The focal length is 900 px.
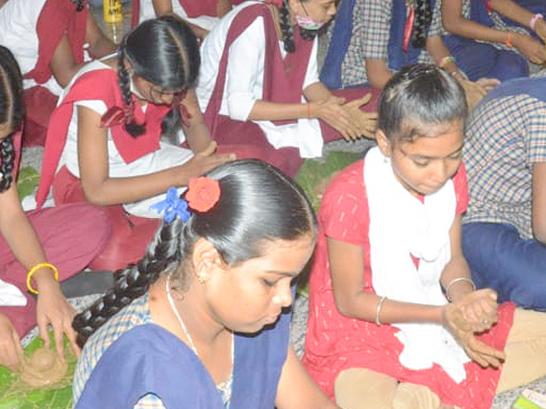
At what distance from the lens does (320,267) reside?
244cm

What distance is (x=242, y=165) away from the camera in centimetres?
154

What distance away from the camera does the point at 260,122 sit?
349 centimetres

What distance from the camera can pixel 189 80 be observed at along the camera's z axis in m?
2.67

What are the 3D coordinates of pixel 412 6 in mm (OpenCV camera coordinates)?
(585, -833, 3745)

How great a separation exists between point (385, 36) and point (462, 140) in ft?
5.08

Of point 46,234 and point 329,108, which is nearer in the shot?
point 46,234

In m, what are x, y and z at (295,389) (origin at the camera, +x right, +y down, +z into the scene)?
(0.04, 0.36, 1.81)

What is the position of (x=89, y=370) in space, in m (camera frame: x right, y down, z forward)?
(-0.31, 0.28, 1.53)

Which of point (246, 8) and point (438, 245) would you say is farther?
point (246, 8)

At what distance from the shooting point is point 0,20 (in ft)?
11.8

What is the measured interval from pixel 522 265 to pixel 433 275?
418 millimetres

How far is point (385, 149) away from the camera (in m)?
2.24

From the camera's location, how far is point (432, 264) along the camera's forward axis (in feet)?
7.87

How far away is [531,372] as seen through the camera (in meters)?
2.56

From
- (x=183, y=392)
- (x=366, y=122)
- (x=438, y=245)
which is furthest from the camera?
(x=366, y=122)

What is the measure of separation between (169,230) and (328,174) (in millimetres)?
2065

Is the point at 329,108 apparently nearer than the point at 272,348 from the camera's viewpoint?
No

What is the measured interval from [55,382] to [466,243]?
4.24ft

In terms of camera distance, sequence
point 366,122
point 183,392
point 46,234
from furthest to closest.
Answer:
point 366,122, point 46,234, point 183,392

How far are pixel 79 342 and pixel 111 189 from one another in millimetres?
609

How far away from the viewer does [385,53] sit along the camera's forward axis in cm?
367

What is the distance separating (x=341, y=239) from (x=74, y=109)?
1.14 metres
